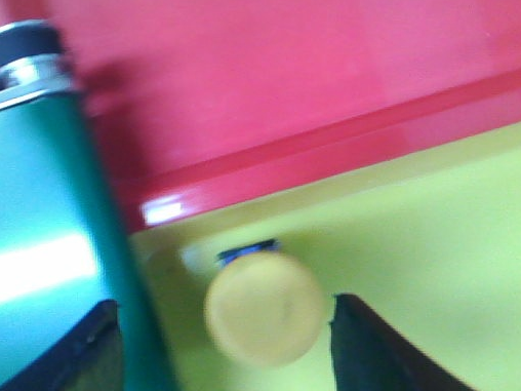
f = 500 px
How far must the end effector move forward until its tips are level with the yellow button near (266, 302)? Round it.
Approximately 4 centimeters.

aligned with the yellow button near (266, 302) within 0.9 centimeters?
no

